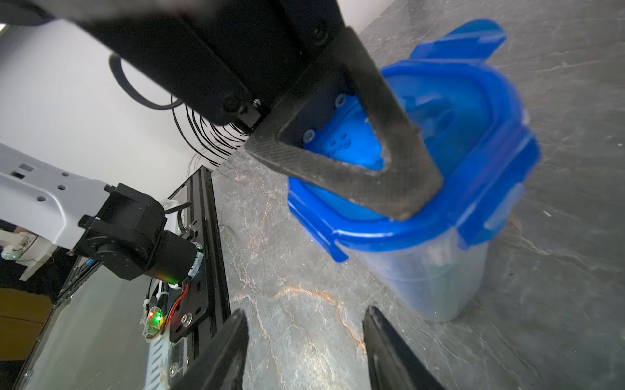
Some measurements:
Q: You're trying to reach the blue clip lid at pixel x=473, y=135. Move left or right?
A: Right
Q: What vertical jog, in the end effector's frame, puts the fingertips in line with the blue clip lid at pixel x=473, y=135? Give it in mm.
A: 73 mm up
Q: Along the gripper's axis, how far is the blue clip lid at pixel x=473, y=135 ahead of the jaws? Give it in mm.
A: Approx. 7 mm
